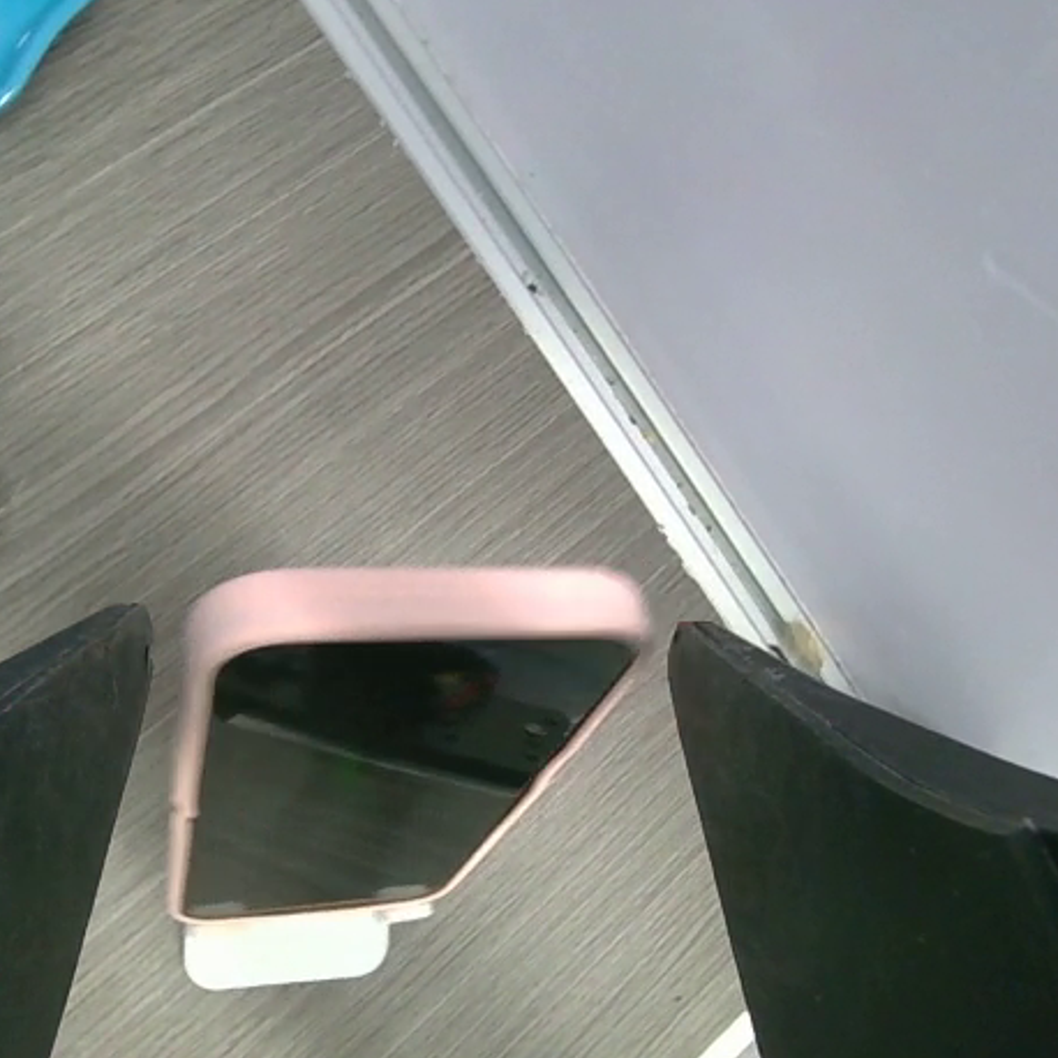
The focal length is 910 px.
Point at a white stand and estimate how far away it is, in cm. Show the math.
Location: (292, 945)
Endpoints: (183, 959), (385, 940)
Size in pixels = sqrt((385 - 183)^2 + (959 - 940)^2) = 203 px
Actual size ≈ 6.4 cm
Depth = focal length * actual size / size in pixels = 910 * 6.4 / 203 = 28.7 cm
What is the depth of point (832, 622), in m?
0.386
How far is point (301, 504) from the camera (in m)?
0.306
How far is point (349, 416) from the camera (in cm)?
31.2
